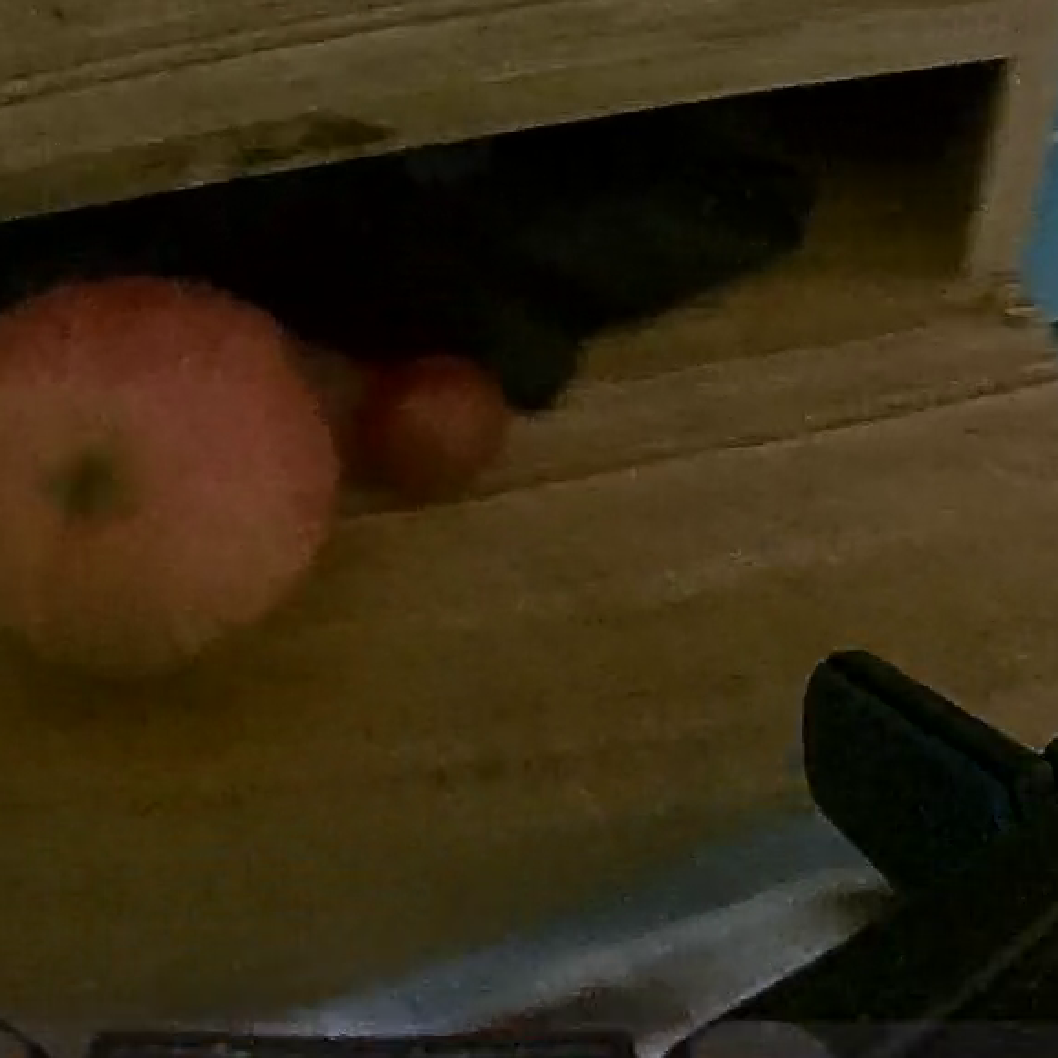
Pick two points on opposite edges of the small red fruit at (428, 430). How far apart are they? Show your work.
True span ≈ 2.5 cm
Opposite edges: (418, 357), (438, 501)
Apparent span = sqrt((438 - 418)^2 + (501 - 357)^2) = 145 px
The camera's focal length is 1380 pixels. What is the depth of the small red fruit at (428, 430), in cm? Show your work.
Depth = focal length * true span / apparent span = 1380 * 2.5 / 145 = 23.8 cm
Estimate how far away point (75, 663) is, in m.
0.198
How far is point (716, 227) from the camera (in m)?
0.236
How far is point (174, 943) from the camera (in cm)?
19.4
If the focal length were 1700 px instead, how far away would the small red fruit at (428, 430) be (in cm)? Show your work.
Depth = focal length * true span / apparent span = 1700 * 2.5 / 145 = 29.3 cm
